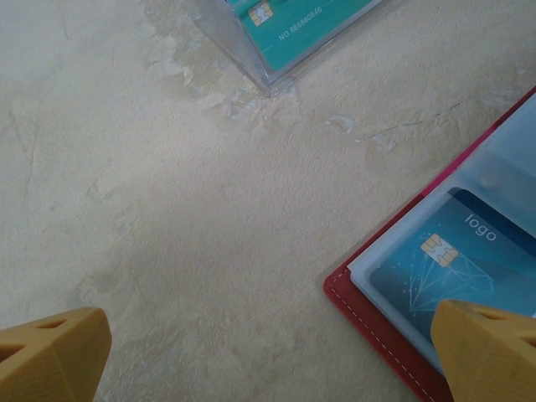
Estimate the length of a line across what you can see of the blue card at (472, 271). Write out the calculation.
True span ≈ 5.3 cm
Opposite edges: (417, 329), (517, 226)
Apparent span = √((517 - 417)² + (329 - 226)²) = 144 px
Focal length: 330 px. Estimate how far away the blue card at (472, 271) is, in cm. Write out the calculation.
Depth = focal length · true span / apparent span = 330 · 5.3 / 144 = 12.1 cm
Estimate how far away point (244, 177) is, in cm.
16.6
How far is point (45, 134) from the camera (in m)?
0.219
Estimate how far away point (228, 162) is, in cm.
17.2
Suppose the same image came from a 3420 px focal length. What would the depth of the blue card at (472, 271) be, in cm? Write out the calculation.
Depth = focal length · true span / apparent span = 3420 · 5.3 / 144 = 125.9 cm
